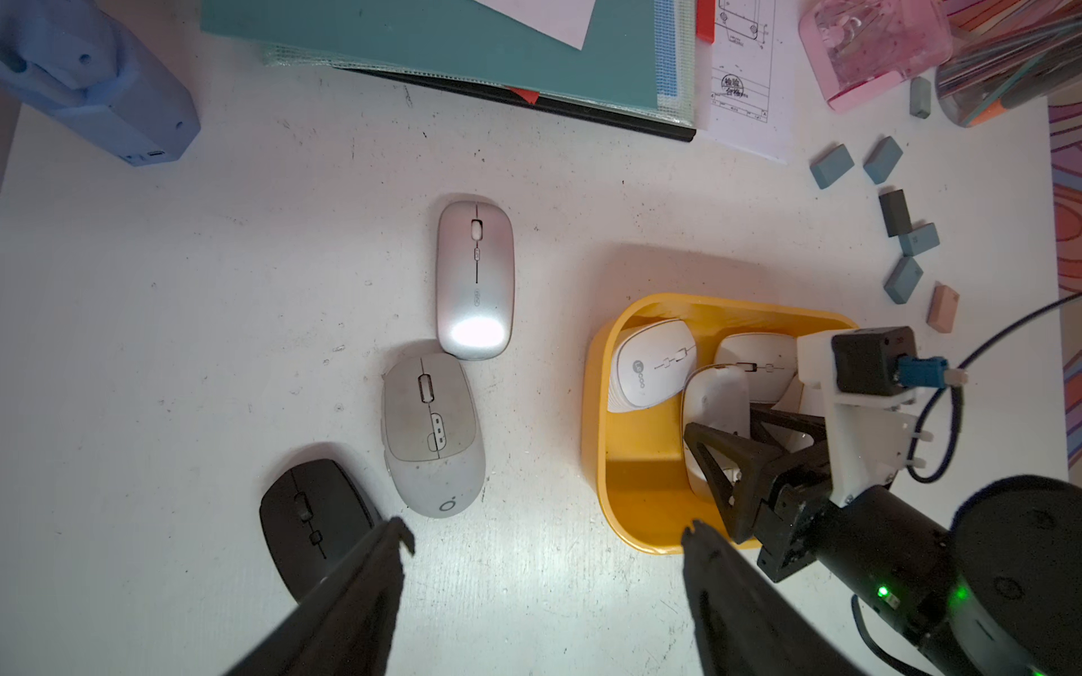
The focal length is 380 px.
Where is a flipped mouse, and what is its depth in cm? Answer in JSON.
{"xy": [475, 243], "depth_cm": 27.3}
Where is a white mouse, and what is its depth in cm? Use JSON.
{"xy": [434, 449], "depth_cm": 24.4}
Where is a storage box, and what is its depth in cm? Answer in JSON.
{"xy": [633, 447], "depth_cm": 31.8}
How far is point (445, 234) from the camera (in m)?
0.272
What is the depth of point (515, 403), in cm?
29.7
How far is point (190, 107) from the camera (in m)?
0.242
